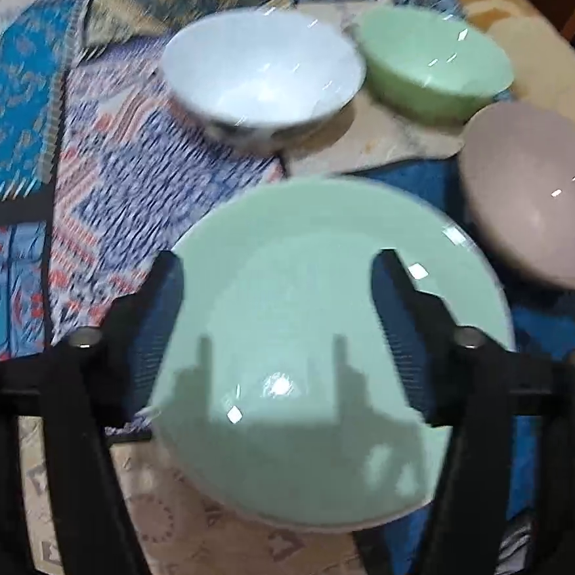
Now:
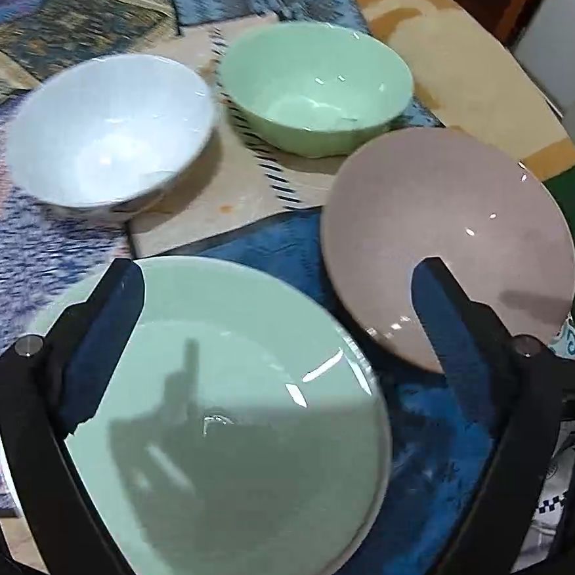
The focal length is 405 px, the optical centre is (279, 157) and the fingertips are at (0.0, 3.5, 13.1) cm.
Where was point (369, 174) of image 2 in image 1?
[489, 133]
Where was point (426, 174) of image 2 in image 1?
[527, 141]
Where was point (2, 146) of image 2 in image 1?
[130, 79]
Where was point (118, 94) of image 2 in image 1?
[265, 42]
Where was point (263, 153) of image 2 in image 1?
[390, 110]
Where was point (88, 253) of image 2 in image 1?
[242, 173]
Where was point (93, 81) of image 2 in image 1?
[241, 28]
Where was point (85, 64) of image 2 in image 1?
[233, 12]
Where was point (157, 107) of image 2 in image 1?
[303, 57]
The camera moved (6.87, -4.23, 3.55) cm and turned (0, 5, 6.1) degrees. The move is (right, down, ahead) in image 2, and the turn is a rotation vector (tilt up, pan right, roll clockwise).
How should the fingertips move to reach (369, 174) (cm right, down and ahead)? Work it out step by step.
Same point in image 1: (489, 133)
Lens distortion: too large to triangulate
Estimated depth ~ 23.0 cm
Right of the camera ~ 5.3 cm
Down from the camera ~ 1.0 cm
Offset = (right, down, depth) - fingertips = (5.3, 1.0, 23.0) - (0.0, 3.5, 13.1) = (5.3, -2.5, 9.9) cm
Between the fingers? no
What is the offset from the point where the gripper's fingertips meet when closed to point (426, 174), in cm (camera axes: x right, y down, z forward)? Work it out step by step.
Same point in image 1: (527, 141)
Lens distortion: too large to triangulate
Estimated depth ~ 24.5 cm
Right of the camera ~ 9.4 cm
Down from the camera ~ 1.1 cm
Offset = (right, down, depth) - fingertips = (9.4, 1.1, 24.5) - (0.0, 3.5, 13.1) = (9.4, -2.4, 11.4) cm
Between the fingers? no
